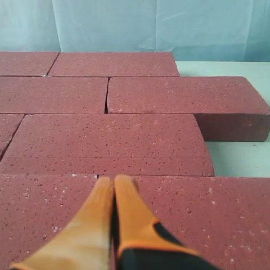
How far left or right of the fingertips is the nearest-row bricks at (17, 220)? Measure in cm. Roughly is fine.
left 9 cm
Distance from the jaw tips to the nearest-row bricks at (17, 220) along the approach axis? Measure in cm. Roughly is fine.
about 10 cm
